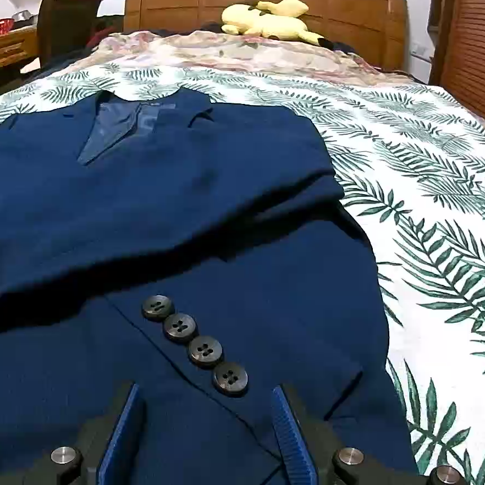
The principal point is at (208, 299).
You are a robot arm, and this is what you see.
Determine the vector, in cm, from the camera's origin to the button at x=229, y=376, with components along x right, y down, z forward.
[0.8, 2.7, 11.1]
